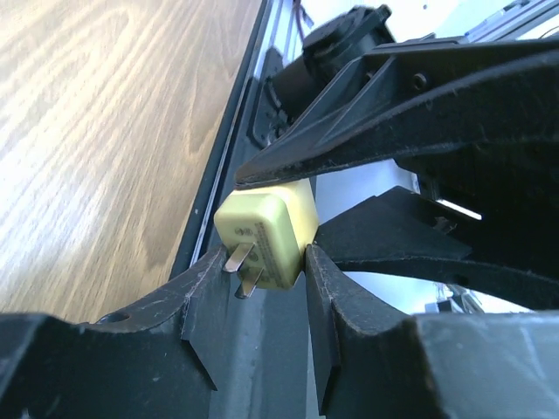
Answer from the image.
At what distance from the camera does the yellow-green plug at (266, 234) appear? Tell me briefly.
The distance from the camera to the yellow-green plug at (266, 234) is 12.6 centimetres.
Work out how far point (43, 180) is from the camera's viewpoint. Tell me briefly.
Relative to the camera, point (43, 180) sits at a depth of 18.2 centimetres.
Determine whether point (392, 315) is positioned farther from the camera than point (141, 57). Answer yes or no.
no
